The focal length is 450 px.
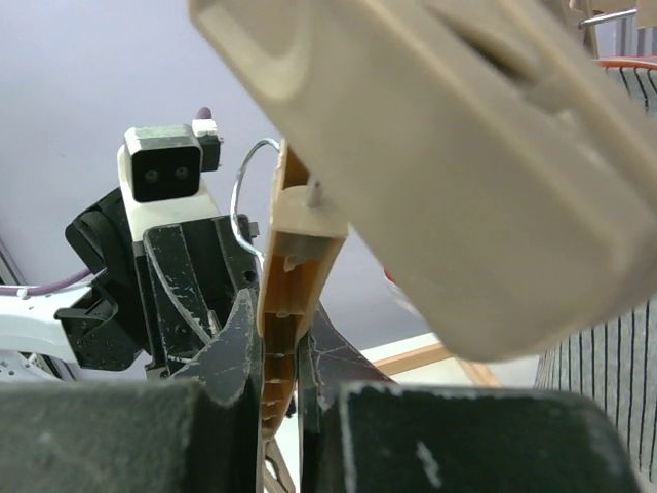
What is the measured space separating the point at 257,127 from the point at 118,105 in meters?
0.205

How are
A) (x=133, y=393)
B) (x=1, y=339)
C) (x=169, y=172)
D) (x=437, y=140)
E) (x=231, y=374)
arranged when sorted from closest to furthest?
1. (x=133, y=393)
2. (x=437, y=140)
3. (x=231, y=374)
4. (x=169, y=172)
5. (x=1, y=339)

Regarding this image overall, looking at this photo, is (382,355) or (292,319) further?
(382,355)

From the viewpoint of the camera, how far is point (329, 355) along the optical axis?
89 mm

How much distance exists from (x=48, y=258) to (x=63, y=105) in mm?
252

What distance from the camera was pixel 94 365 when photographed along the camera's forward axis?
0.360 m

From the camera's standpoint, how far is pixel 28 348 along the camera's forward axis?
38.0cm

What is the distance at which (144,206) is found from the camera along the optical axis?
0.269 meters

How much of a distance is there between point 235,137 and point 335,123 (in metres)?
0.633

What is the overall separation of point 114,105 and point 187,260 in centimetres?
49.0

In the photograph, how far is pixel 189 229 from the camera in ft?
0.840

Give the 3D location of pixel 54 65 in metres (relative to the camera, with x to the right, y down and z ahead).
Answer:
(-0.388, -0.257, 0.592)

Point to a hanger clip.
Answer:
[470,154]

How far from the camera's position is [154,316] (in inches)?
10.55

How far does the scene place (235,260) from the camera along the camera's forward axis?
0.851ft

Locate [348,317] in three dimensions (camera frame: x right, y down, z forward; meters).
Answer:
(0.035, 0.130, 0.814)

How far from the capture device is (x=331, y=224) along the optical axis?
0.086 m

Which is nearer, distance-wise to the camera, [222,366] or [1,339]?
[222,366]
